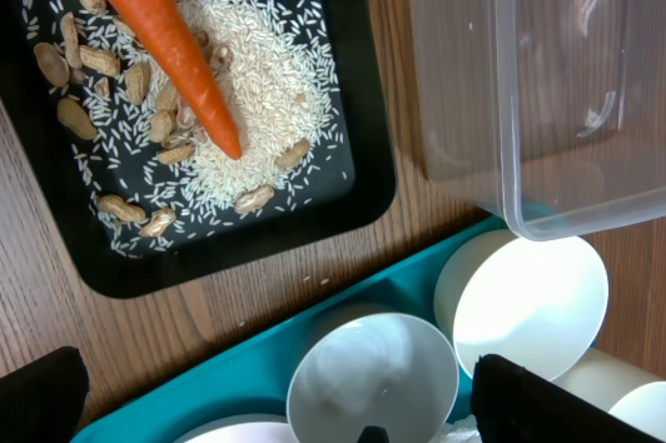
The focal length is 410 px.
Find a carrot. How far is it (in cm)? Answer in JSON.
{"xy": [185, 69], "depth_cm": 20.7}
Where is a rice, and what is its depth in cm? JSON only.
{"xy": [253, 113], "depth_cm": 24.0}
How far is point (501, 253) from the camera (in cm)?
26.0
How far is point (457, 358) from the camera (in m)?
0.274
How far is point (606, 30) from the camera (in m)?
0.282
